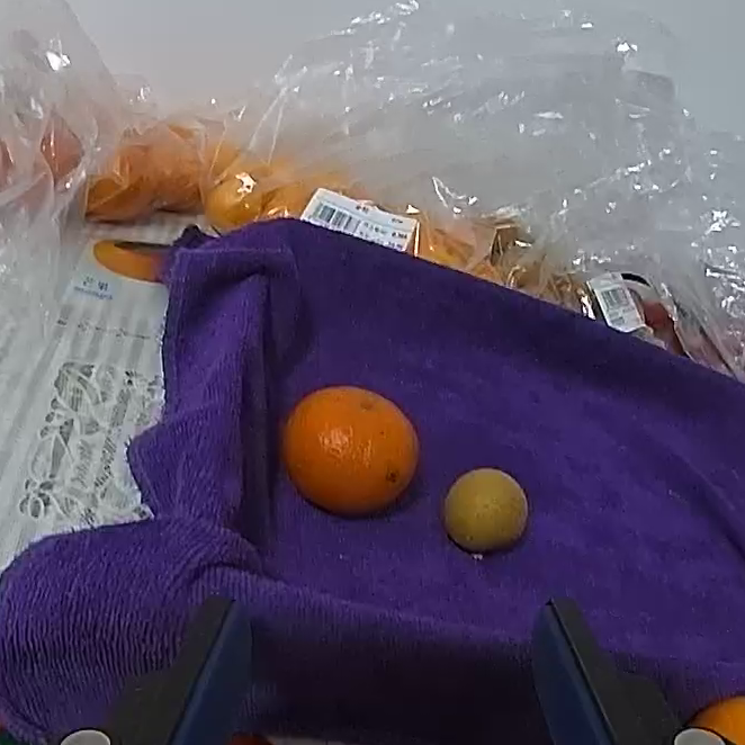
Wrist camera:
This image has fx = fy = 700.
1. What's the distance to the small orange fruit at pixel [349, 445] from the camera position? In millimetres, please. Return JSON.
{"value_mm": 201}
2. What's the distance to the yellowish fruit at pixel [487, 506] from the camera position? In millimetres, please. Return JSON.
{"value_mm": 212}
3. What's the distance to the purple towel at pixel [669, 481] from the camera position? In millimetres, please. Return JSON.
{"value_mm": 304}
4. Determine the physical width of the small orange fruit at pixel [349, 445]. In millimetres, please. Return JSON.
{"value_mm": 41}
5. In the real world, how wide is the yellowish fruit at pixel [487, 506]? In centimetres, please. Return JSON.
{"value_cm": 2.7}
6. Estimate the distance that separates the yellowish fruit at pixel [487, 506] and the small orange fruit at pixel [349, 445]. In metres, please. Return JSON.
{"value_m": 0.047}
